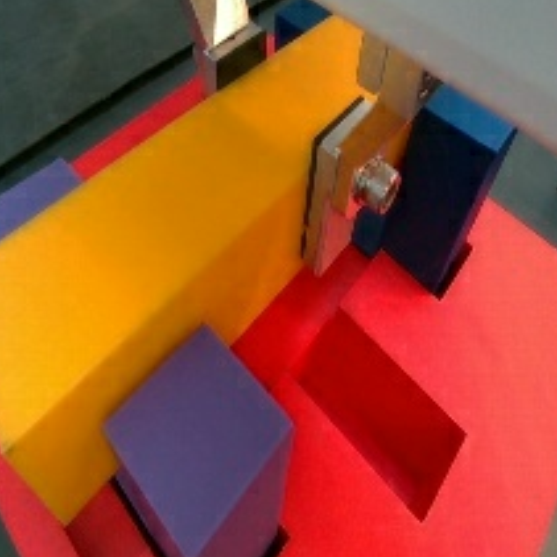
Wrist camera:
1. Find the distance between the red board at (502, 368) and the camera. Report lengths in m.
0.174 m
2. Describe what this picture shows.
A gripper's metal fingers are on either side of a long yellow-orange block, above a red board with rectangular slots and purple and blue blocks standing in or near it.
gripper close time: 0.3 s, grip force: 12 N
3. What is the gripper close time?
The gripper close time is 0.3 s.
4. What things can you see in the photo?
I can see a long yellow-orange block, purple blocks, dark blue blocks, a red board with slots, and metal gripper fingers.
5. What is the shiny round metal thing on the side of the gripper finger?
It looks like the head of a bolt or screw.
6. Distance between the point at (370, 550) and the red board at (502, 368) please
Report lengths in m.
0.082 m
